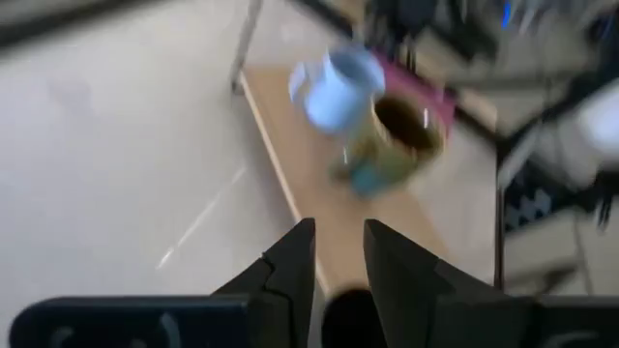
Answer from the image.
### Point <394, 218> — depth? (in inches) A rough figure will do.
about 16 in

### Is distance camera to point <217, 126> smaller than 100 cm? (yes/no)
yes

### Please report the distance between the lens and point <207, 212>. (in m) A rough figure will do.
about 0.36 m

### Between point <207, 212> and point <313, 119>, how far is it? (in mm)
about 187 mm

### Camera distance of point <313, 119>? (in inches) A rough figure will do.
about 17 in

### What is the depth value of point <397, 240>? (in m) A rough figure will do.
about 0.09 m

